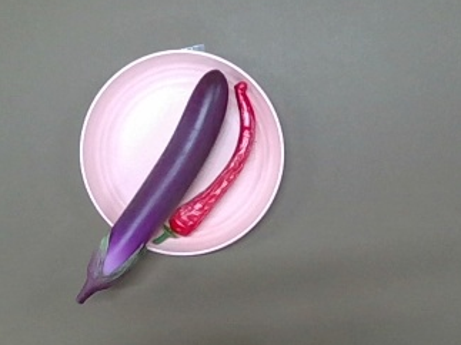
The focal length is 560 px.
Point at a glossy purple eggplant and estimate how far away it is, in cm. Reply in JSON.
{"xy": [177, 167], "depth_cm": 51.2}
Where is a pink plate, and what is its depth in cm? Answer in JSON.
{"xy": [136, 110], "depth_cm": 54.8}
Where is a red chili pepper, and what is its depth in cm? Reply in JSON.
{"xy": [193, 213], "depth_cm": 53.9}
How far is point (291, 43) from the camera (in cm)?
54.3
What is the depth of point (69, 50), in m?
0.554
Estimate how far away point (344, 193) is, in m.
0.552
